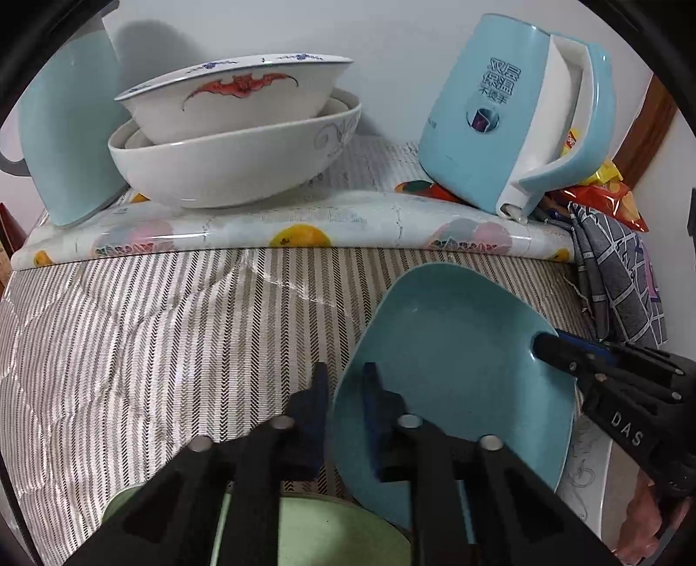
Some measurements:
Input: The point at (431,282) to the point at (332,182), how far? Give it in inches.
Output: about 5.0 in
Input: Which sits further from the lens, the point at (400,148) or the point at (266,360)?
Output: the point at (400,148)
Input: Range to the point at (394,520)? Give it in inches.
Output: about 3.3 in
